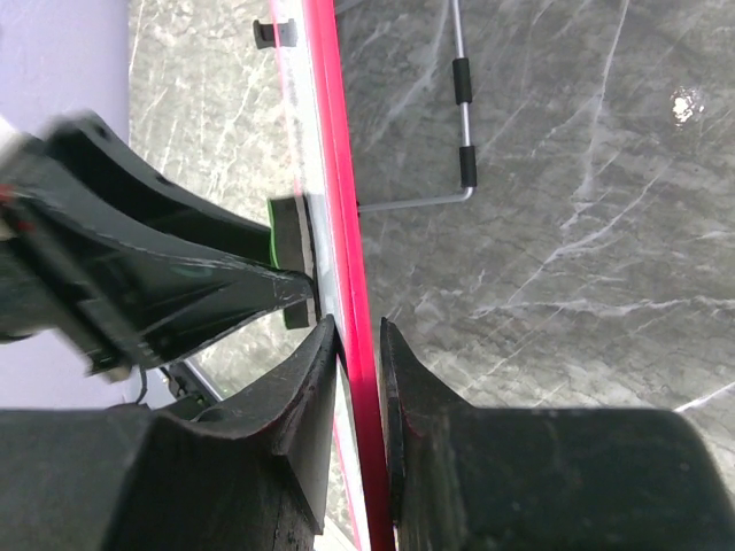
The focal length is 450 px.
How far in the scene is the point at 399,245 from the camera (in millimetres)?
348

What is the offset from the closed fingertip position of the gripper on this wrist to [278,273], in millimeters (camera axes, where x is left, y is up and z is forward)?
(42, 18, 70)

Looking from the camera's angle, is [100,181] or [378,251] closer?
[100,181]

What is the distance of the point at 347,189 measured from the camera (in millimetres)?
94

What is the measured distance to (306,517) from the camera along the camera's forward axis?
8.5cm

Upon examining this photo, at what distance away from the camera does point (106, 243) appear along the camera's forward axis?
0.174 m

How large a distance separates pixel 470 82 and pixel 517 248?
10.9 cm

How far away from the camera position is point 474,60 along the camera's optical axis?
10.98 inches

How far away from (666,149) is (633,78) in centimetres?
4.0

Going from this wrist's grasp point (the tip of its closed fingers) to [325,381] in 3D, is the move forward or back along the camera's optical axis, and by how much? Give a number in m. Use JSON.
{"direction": "back", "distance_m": 0.038}

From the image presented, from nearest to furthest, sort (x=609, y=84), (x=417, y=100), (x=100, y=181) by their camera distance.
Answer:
(x=100, y=181) → (x=609, y=84) → (x=417, y=100)

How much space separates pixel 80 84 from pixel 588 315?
0.658m

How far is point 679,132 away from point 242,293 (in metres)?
0.227

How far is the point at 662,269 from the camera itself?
9.25 inches

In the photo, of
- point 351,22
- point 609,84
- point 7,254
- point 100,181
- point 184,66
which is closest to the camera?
point 7,254

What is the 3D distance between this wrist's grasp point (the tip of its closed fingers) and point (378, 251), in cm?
21.7

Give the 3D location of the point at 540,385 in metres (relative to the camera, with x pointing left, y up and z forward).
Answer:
(-0.107, -0.073, 0.295)

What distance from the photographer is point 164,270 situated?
0.648ft

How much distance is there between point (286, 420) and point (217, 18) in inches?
18.94

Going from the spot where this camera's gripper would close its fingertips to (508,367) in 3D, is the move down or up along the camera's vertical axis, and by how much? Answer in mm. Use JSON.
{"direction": "down", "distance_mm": 46}

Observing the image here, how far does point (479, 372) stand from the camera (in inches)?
12.75

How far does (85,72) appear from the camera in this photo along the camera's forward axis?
0.579 m

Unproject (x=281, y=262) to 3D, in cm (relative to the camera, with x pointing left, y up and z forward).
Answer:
(4.7, 0.5, 22.6)

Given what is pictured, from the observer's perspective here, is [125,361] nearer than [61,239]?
No

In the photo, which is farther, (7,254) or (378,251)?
(378,251)

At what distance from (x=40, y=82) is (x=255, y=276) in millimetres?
547

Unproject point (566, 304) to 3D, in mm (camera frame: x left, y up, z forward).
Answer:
(-115, -19, 272)
